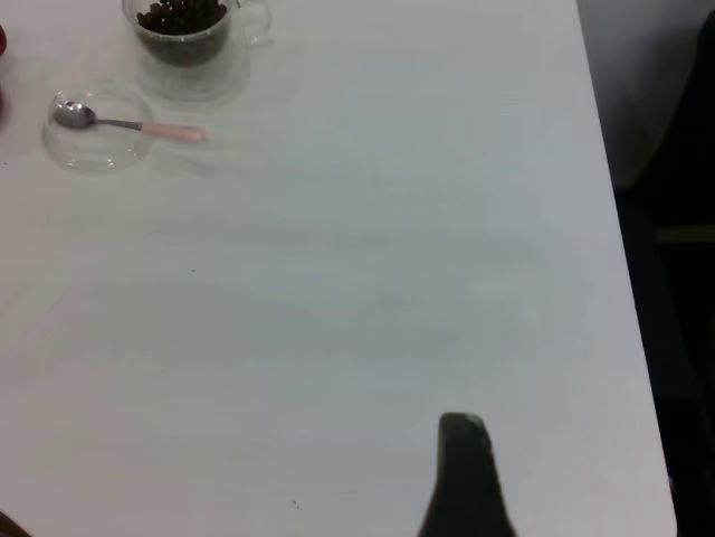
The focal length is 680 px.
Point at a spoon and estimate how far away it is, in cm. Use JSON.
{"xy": [73, 116], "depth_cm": 55.7}
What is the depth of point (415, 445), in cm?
45.0
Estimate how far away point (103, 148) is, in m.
0.549
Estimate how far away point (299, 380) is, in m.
0.468
